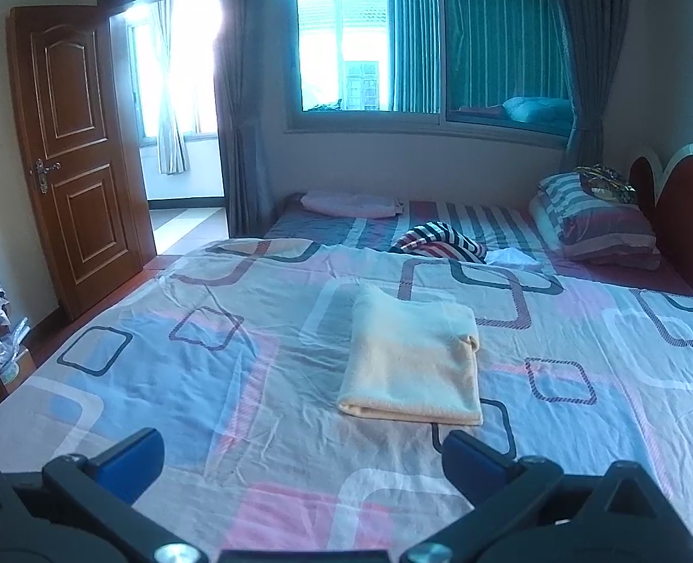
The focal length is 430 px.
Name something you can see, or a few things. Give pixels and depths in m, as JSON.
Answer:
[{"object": "open door", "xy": [77, 160], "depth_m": 2.083}, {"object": "pale yellow garment", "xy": [413, 360], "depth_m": 0.562}, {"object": "white cloth", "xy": [512, 256], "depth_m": 1.577}, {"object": "patterned bedsheet", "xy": [213, 401], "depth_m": 0.509}, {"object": "striped garment", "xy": [437, 241], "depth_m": 1.382}]

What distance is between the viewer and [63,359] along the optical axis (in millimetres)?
549

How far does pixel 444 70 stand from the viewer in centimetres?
213.2

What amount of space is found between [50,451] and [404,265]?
0.745 metres

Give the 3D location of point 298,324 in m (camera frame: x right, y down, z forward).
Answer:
(-0.078, 0.070, 0.690)

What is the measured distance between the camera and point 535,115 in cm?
236.0

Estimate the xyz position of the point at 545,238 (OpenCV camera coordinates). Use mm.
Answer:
(933, -218, 1856)

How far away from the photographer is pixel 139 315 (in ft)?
2.214

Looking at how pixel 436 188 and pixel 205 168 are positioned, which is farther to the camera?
pixel 205 168

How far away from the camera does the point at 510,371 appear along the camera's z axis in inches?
23.45

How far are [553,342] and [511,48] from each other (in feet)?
6.974

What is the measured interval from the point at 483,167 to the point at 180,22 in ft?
10.260

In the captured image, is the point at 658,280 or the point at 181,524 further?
the point at 658,280

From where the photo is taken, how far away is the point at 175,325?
2.159 ft

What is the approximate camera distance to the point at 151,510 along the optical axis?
1.165 ft

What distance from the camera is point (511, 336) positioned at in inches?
26.84

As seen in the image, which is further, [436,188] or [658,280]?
[436,188]

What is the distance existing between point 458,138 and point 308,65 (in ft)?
3.159
